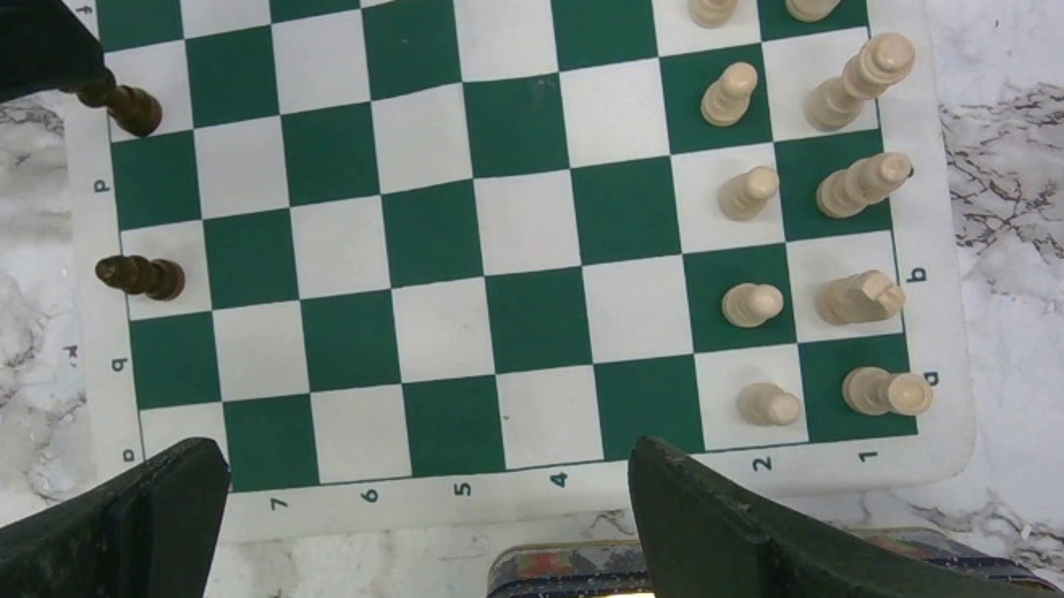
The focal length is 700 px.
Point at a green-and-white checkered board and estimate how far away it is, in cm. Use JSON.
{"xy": [432, 165], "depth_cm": 27.1}
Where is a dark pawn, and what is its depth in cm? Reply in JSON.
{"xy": [138, 275], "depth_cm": 25.7}
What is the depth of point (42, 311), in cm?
29.5
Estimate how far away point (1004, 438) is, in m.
0.249
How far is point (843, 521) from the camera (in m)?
0.256
